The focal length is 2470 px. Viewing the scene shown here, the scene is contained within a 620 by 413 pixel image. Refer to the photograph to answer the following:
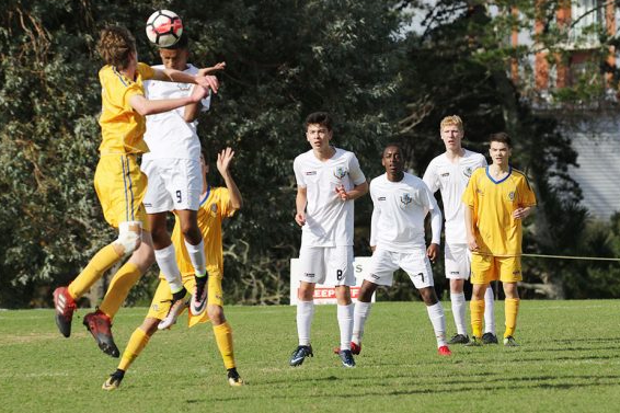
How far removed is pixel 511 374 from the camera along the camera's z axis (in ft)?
62.6

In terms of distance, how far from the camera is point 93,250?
2266 inches

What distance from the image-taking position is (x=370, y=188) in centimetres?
2347

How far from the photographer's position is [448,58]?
3014 inches

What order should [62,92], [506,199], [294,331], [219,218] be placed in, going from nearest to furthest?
[219,218]
[506,199]
[294,331]
[62,92]

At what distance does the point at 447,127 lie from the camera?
2558 cm

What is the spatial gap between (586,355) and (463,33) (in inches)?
2072

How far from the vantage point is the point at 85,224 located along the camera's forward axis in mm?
57744

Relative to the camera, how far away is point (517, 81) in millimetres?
78564

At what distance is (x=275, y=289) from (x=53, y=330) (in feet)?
117

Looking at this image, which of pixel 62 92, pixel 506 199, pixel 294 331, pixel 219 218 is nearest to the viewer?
pixel 219 218

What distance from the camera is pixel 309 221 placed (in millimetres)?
21672

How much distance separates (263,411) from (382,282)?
7.84 meters

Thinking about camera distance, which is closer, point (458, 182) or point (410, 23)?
point (458, 182)

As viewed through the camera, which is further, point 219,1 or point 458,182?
point 219,1

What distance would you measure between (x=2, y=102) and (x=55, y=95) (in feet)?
3.96

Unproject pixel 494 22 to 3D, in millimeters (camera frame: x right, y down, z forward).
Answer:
(5179, -5163, 69247)

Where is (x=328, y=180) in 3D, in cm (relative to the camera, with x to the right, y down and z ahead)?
(16, -23, 2150)

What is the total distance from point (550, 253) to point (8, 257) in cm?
2215

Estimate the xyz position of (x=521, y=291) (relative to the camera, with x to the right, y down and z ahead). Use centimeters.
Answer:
(673, 271, 7839)

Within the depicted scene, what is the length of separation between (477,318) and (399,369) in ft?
19.2

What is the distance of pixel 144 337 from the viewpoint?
18110mm
